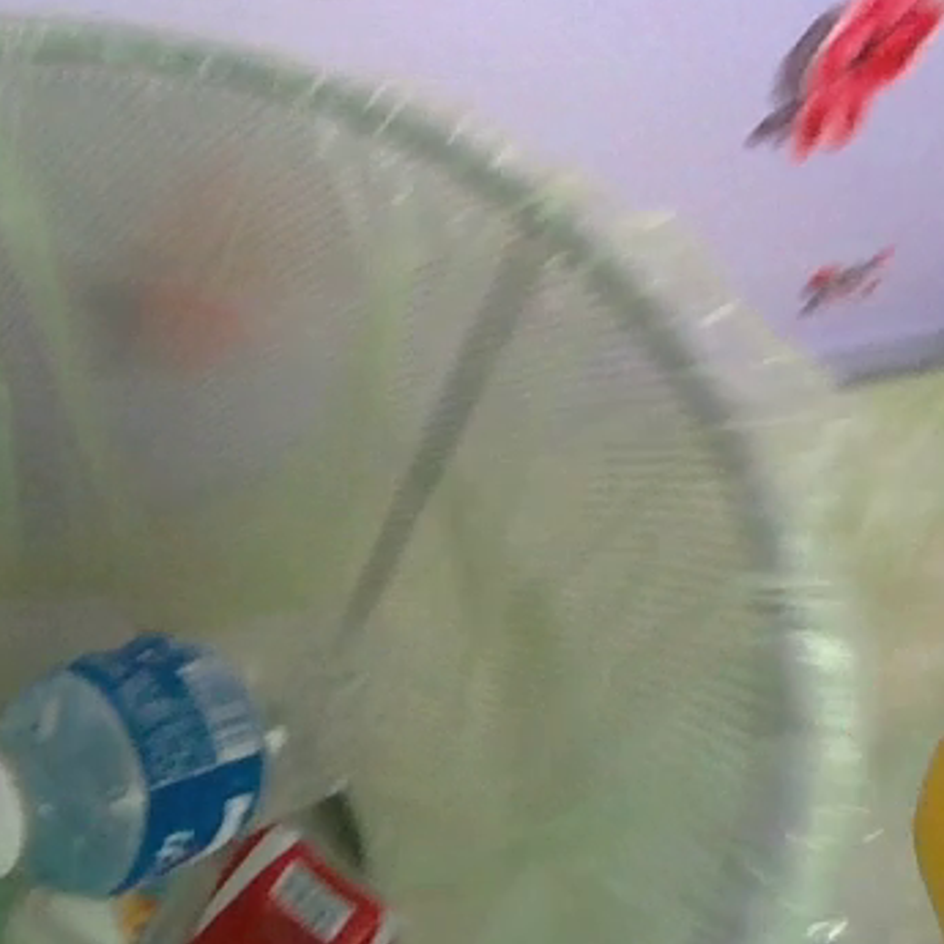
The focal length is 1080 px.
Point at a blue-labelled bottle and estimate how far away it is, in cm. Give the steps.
Pixel: (110, 756)
Edge pixels: (22, 693), (131, 892)
Span in pixels = sqrt((131 - 22)^2 + (892 - 693)^2) = 227 px
Real span ≈ 6.0 cm
Depth = focal length * real span / span in pixels = 1080 * 6.0 / 227 = 28.5 cm
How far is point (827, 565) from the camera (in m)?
0.19
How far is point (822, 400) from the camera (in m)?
0.21
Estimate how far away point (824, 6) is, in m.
0.48
